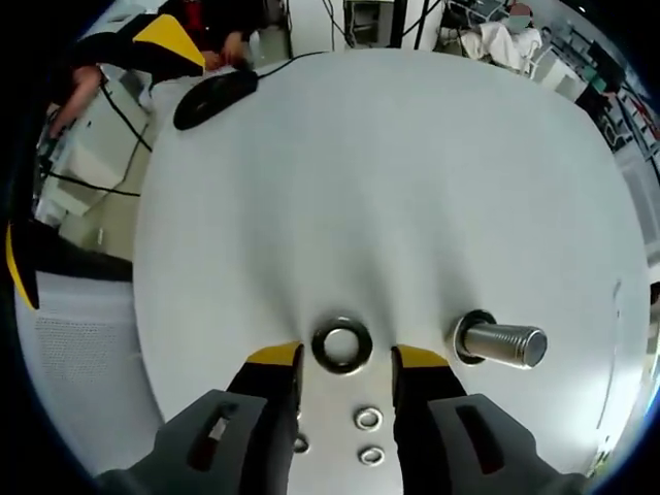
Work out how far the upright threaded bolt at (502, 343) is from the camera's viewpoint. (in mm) 69 millimetres
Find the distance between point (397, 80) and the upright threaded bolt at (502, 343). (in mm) 253 millimetres
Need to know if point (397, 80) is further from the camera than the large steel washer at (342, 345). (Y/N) Y
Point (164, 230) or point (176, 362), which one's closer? point (176, 362)
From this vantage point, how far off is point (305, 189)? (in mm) 147 millimetres
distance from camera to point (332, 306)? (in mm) 127 millimetres
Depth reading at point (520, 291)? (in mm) 122 millimetres
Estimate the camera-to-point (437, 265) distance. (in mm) 131 millimetres
